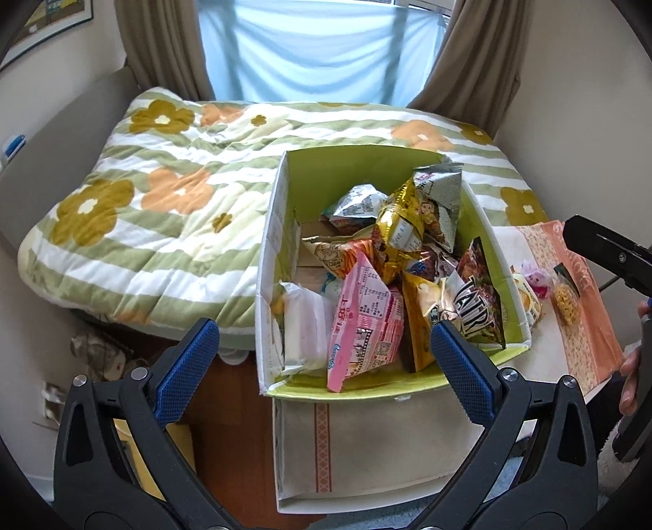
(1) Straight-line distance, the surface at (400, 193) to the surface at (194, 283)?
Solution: 483 millimeters
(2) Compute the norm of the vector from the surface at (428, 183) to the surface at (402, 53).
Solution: 1332 millimeters
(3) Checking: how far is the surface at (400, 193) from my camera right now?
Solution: 241 millimeters
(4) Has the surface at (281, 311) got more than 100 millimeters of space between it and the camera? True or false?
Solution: true
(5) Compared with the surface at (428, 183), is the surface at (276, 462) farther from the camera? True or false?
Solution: false
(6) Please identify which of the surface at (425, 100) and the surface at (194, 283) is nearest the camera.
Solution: the surface at (194, 283)
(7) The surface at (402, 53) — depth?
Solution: 1052 millimeters
